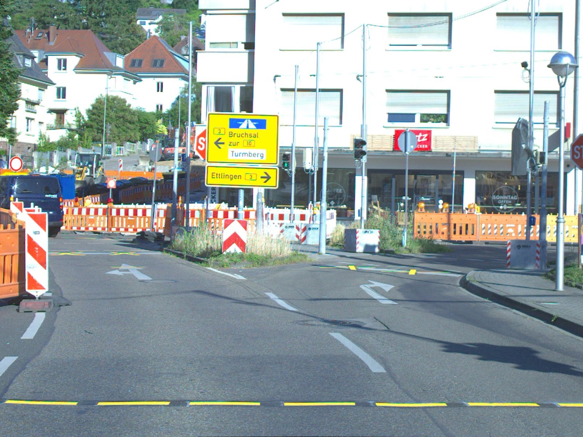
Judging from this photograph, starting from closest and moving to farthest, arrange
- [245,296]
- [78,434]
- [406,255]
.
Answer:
[78,434] → [245,296] → [406,255]

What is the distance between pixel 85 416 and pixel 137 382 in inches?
61.6

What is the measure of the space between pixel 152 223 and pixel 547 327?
31.4 meters

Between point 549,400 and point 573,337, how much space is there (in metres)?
4.78

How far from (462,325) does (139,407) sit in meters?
6.81

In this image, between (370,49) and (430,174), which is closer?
(370,49)

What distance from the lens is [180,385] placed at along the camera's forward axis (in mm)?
9903

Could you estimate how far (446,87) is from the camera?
48559 mm

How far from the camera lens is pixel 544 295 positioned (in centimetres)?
1889

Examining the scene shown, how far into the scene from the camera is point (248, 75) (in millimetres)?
50556

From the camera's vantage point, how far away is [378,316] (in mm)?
15989

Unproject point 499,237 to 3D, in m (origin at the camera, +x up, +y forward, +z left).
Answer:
(-0.65, 42.22, -7.03)

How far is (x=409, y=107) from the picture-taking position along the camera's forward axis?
49.0 metres

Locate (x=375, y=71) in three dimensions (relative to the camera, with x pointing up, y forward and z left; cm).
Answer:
(572, 4907, -330)

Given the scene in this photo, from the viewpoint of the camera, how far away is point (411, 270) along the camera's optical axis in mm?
25859

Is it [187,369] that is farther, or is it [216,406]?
[187,369]

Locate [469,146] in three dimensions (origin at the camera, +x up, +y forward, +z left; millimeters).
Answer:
(2684, 47121, -6707)

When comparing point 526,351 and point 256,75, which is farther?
point 256,75

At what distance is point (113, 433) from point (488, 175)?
150ft

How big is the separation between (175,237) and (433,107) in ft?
48.6

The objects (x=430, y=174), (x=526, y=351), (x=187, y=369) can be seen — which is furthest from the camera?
(x=430, y=174)

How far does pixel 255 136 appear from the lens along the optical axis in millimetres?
29206

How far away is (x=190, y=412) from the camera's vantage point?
882 centimetres
